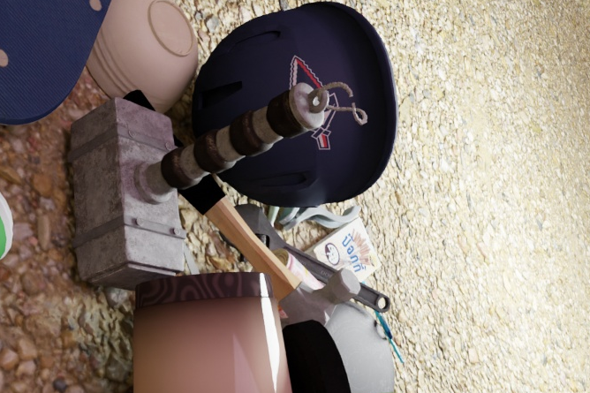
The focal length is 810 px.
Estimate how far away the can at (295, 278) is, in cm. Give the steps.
Opposite edges: (257, 264), (320, 322)
True size across the view: about 10.3 cm
Apparent size = sqrt((320 - 257)^2 + (322 - 264)^2) = 86 px
Distance from the camera = focal length * true size / apparent size = 810 * 10.3 / 86 = 97.0 cm
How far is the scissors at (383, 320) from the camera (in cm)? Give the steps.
Opposite edges: (364, 281), (400, 363)
True size across the view: about 12.8 cm
Apparent size = sqrt((400 - 364)^2 + (363 - 281)^2) = 90 px
Distance from the camera = focal length * true size / apparent size = 810 * 12.8 / 90 = 115.2 cm
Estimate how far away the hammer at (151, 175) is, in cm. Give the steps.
Opposite edges: (74, 122), (364, 122)
True size across the view: about 26.4 cm
Apparent size = 364 - 74 = 290 px
Distance from the camera = focal length * true size / apparent size = 810 * 26.4 / 290 = 73.7 cm
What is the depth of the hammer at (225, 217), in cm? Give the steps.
Opposite edges: (297, 84), (295, 321)
True size across the view: about 26.2 cm
Apparent size = sqrt((297 - 295)^2 + (321 - 84)^2) = 237 px
Distance from the camera = focal length * true size / apparent size = 810 * 26.2 / 237 = 89.5 cm
